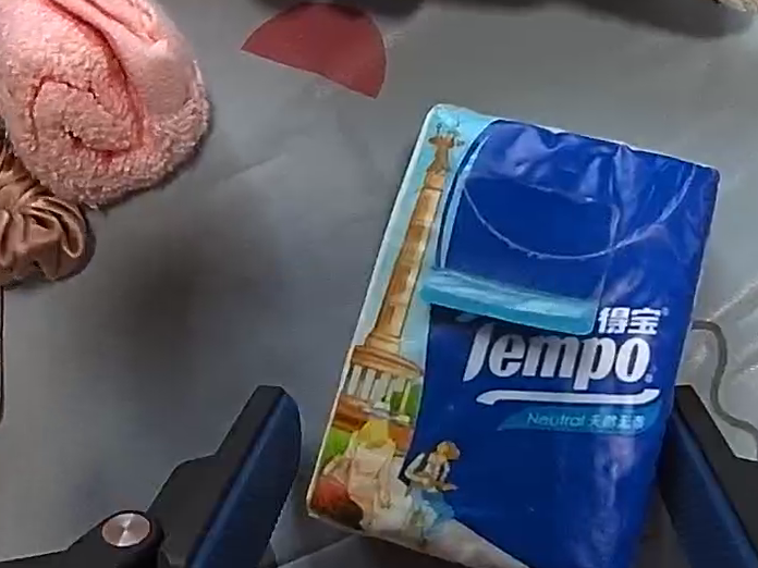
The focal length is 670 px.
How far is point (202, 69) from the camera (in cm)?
15.6
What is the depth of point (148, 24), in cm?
12.2
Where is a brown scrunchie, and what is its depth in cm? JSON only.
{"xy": [22, 230], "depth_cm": 12.5}
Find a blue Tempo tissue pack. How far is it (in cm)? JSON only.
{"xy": [517, 343], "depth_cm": 10.1}
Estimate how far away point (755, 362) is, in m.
0.121
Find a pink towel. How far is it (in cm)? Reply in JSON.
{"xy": [94, 78], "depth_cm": 11.3}
